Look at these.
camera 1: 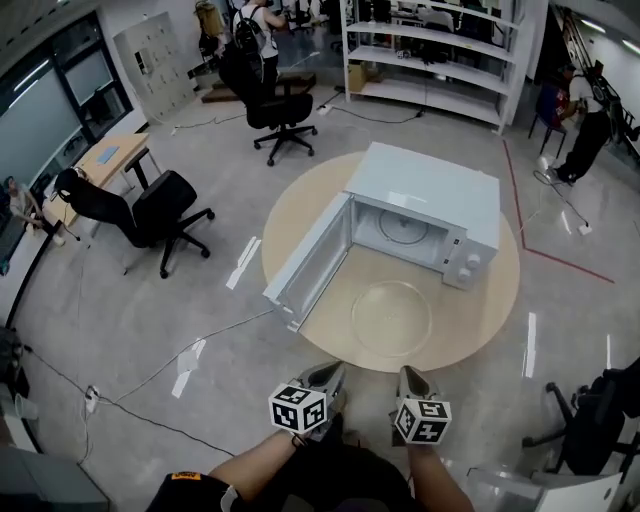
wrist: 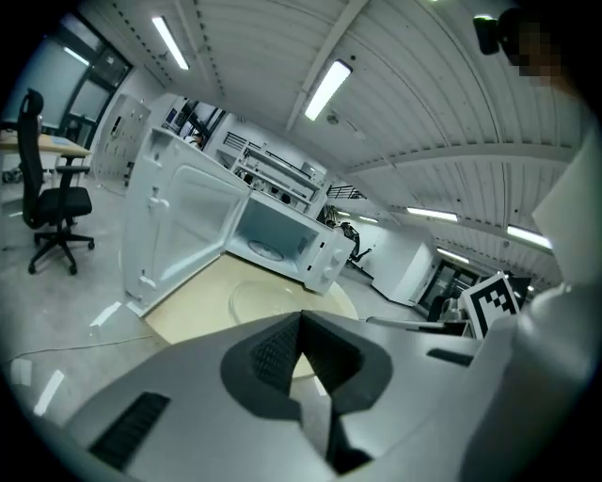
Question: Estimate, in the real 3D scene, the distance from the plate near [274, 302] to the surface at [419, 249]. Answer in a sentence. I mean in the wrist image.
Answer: The direct distance between the plate near [274, 302] and the surface at [419, 249] works out to 526 centimeters.

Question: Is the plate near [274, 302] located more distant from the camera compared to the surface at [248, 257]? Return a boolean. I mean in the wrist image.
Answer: False

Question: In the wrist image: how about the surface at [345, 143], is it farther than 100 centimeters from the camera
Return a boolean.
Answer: True

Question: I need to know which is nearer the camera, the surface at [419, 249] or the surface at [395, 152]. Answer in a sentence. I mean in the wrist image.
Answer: Measured from the camera, the closer of the surface at [419, 249] and the surface at [395, 152] is the surface at [395, 152].

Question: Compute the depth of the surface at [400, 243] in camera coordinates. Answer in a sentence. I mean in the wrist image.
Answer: From the lens, the surface at [400, 243] is about 449 centimeters away.

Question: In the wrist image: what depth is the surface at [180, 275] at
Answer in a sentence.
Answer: Measured from the camera, the surface at [180, 275] is 23 centimeters away.

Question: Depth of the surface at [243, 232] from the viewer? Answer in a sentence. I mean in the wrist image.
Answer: The distance from the camera to the surface at [243, 232] is 65 centimeters.

